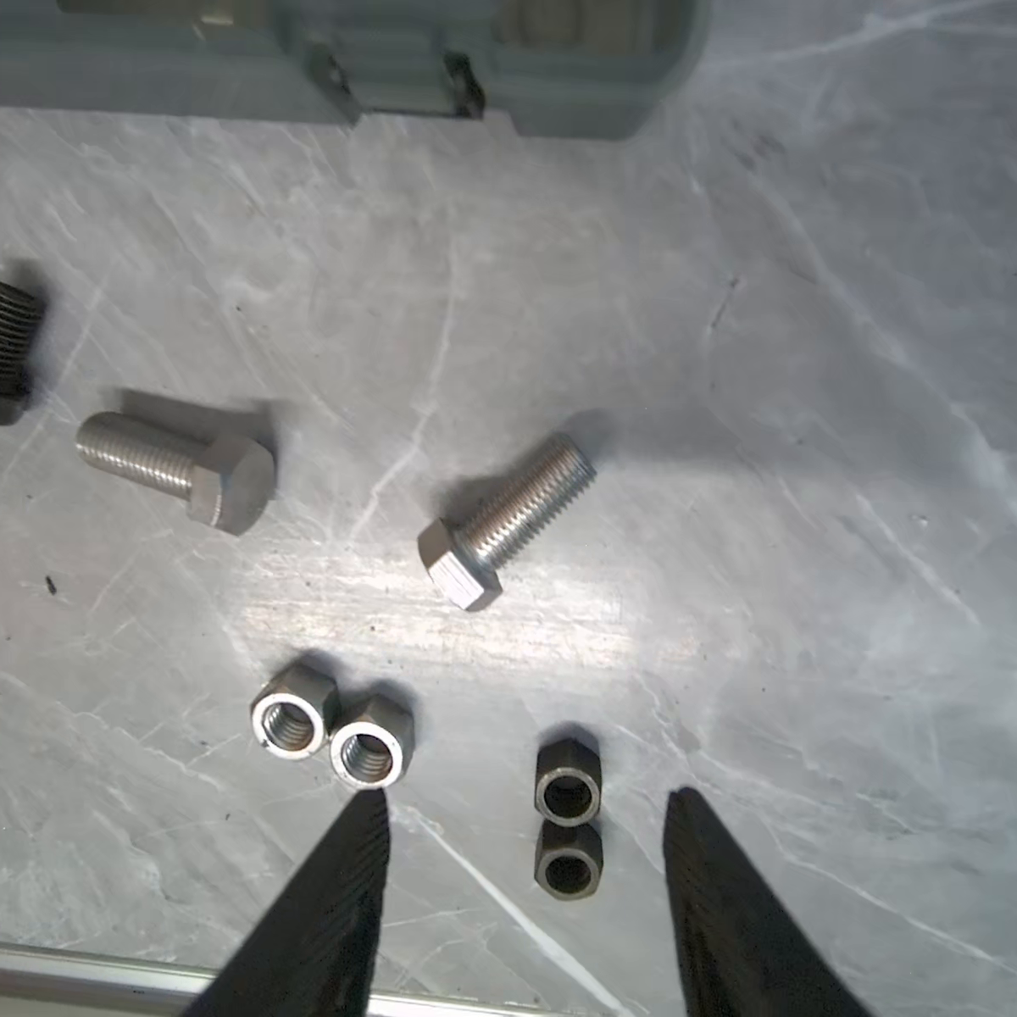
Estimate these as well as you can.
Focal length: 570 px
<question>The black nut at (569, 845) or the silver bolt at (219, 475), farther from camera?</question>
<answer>black nut</answer>
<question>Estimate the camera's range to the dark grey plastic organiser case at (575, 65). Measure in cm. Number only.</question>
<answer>10</answer>
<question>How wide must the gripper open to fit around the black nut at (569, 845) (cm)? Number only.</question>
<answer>2</answer>
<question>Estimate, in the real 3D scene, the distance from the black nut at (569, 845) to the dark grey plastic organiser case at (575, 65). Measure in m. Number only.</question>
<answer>0.19</answer>
